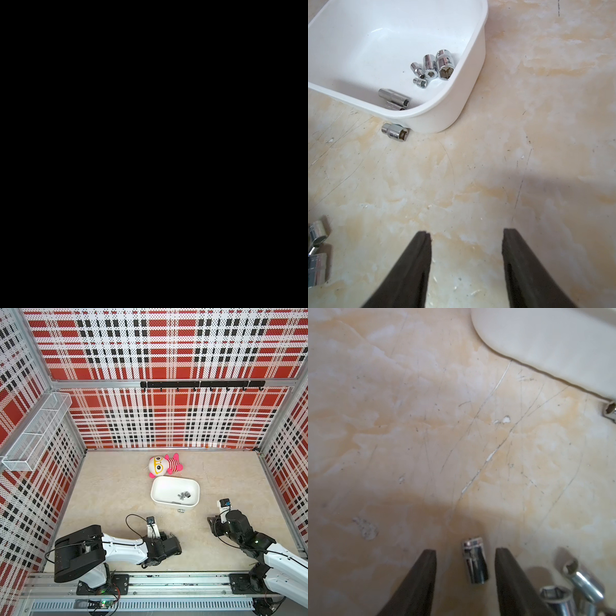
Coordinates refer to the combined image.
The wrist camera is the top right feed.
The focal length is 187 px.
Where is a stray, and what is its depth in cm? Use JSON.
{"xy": [395, 131], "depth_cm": 22.1}
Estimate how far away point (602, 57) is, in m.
0.212
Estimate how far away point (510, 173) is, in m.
0.187
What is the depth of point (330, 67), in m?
0.286
